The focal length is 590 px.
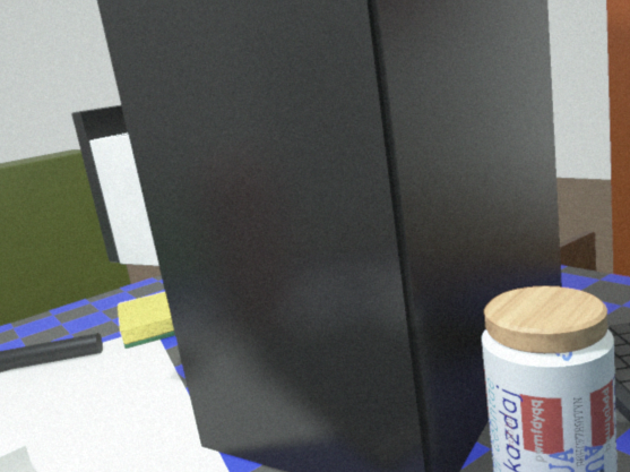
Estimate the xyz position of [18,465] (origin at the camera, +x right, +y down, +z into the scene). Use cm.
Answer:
(-23.3, 18.0, 46.2)

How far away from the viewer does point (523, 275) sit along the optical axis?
544 mm

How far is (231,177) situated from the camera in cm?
38.4

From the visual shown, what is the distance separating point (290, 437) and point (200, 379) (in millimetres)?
86

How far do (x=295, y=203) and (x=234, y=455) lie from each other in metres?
0.23

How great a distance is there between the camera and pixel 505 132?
19.32 inches

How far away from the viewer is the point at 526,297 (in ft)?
1.20

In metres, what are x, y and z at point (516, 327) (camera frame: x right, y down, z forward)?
(0.111, 0.051, 0.330)

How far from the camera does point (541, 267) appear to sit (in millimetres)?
601

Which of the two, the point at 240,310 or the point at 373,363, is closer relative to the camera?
the point at 373,363

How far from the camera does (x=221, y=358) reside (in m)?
0.44

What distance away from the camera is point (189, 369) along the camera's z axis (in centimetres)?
46.7

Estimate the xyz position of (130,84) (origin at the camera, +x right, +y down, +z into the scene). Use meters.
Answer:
(-0.127, -0.104, 0.408)

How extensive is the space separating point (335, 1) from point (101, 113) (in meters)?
0.26

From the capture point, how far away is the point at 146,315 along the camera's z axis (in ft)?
2.43

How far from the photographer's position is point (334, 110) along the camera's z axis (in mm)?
329

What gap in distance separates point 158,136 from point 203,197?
53 millimetres

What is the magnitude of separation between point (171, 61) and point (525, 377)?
287mm

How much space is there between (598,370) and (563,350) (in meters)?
0.02
